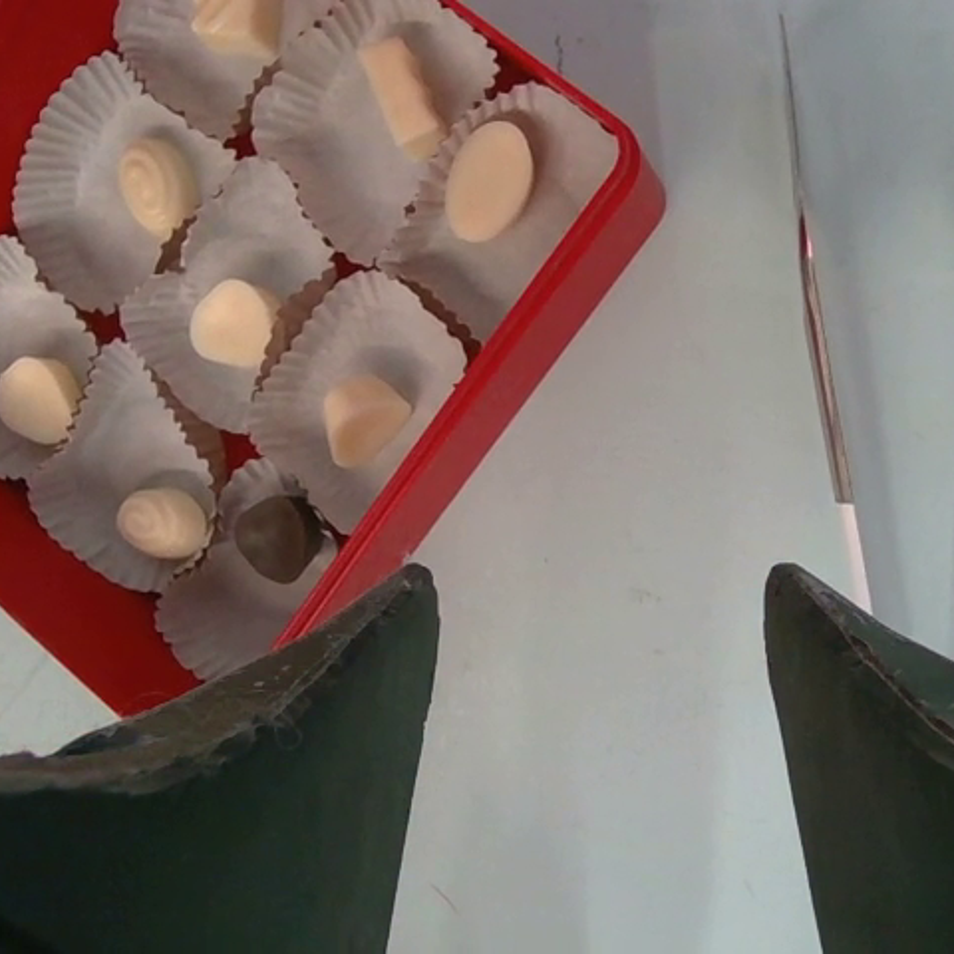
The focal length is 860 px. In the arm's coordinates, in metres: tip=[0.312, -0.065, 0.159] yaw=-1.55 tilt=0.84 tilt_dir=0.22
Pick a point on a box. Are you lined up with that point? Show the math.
Box: pixel (76, 611)
Where the gripper would land, going straight down: (696, 498)
Offset right in the image ~ -0.219 m
Offset up in the image ~ -0.040 m
Image right, in the arm's axes = (cos(yaw), sin(yaw)) = (cos(-1.55), sin(-1.55)) = (0.021, -1.000)
Image up, in the arm's axes = (-sin(yaw), cos(yaw)) = (1.000, 0.021)
Move = offset right * image right + offset up * image up = -0.219 * (0.021, -1.000) + (-0.040) * (1.000, 0.021) = (-0.045, 0.218) m
Goal = tip + move = (0.312, -0.065) + (-0.045, 0.218) = (0.267, 0.153) m
Length of the move = sqrt((-0.045)**2 + 0.218**2) = 0.223 m
Lined up (within 0.02 m)? 0.223 >= 0.02, so no
